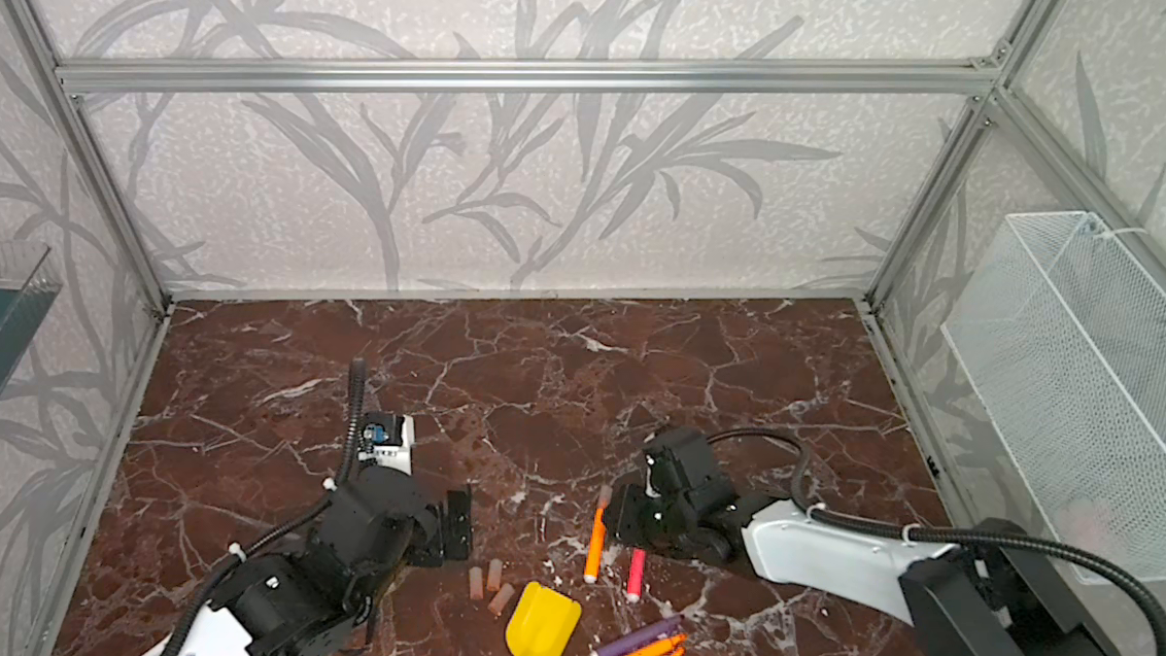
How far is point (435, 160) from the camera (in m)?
1.091
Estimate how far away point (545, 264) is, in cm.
124.0
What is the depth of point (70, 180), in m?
1.035
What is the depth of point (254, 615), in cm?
53.1
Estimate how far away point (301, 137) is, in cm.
105.9
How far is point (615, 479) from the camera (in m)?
1.026
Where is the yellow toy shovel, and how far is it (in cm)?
(542, 627), 88.2 cm
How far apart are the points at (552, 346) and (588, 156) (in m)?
0.289
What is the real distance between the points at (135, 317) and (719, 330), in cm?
93.8
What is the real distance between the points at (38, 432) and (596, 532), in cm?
72.4
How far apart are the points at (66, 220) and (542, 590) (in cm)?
79.9
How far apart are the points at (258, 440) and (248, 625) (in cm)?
56.9
